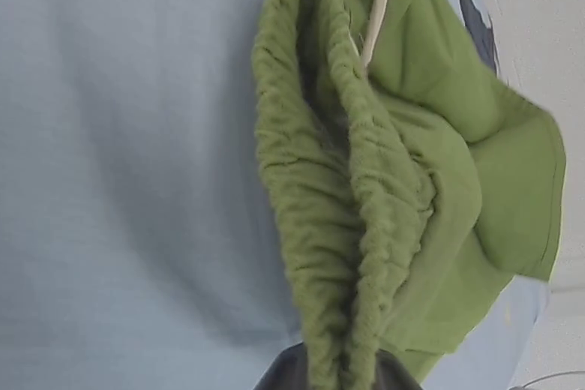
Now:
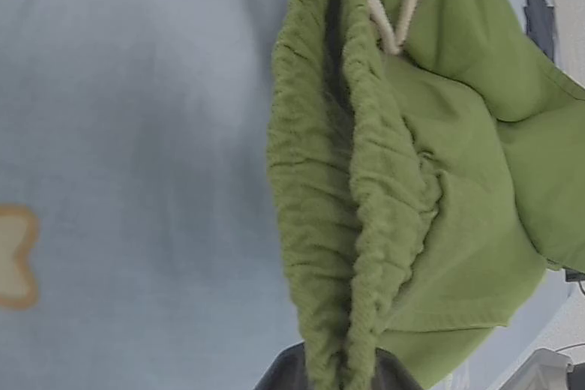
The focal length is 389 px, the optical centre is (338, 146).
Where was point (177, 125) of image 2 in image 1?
[38, 372]
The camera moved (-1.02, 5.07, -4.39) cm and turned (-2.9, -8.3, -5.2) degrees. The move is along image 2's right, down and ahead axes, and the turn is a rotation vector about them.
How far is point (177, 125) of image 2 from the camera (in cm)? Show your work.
Same point in image 1: (38, 372)
Lens distortion: too large to triangulate
Depth ≈ 12.5 cm
